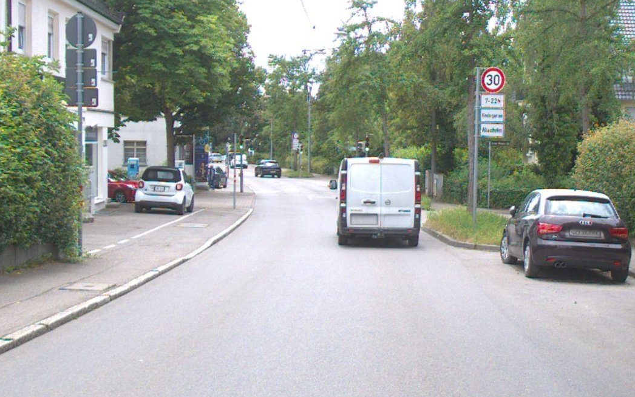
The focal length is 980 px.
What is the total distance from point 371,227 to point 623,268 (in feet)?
22.5

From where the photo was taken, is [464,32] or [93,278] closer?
[93,278]

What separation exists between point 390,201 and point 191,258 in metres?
4.55

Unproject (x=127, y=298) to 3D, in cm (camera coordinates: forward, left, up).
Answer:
(1324, 248, -126)

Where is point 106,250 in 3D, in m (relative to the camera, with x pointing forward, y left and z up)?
(20.57, 4.29, -1.00)

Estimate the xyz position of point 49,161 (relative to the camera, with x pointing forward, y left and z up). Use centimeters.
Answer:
(1533, 404, 54)

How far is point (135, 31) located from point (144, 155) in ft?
77.5

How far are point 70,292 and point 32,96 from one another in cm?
374

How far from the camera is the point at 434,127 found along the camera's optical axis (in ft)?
176

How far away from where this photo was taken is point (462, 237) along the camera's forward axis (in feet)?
74.9

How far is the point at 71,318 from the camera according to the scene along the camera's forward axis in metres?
11.2

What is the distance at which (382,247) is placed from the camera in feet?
71.0

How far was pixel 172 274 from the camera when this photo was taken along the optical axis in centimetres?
1648

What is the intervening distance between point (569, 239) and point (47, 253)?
848cm

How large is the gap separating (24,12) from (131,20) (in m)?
14.2

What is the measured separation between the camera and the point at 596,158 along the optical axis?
24.7 m

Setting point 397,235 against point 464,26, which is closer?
point 397,235

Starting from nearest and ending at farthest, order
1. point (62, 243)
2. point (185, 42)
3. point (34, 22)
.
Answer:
point (62, 243)
point (34, 22)
point (185, 42)

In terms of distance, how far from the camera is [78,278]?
48.8ft

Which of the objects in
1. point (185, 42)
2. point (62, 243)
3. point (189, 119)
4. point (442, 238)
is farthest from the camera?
point (189, 119)

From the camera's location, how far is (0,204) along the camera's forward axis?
1393 cm

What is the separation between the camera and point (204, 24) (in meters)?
42.3

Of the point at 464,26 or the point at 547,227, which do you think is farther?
the point at 464,26
